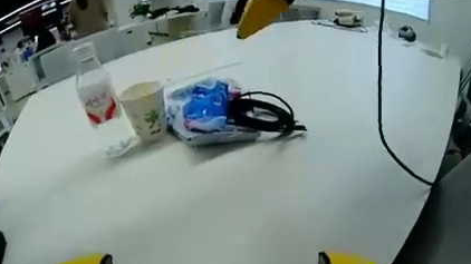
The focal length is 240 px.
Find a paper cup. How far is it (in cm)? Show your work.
Pixel: (145, 110)
Opposite edges: (129, 117), (163, 106)
Apparent size = √((163 - 129)² + (117 - 106)²) = 36 px
Actual size ≈ 5.4 cm
Depth = focal length × actual size / apparent size = 240 × 5.4 / 36 = 36.0 cm
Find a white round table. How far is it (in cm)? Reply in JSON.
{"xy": [220, 212], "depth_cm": 24.5}
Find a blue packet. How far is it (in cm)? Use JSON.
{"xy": [203, 107], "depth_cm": 38.8}
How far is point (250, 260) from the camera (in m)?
0.195
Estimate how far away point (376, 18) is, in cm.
167.8
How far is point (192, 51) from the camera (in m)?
0.840
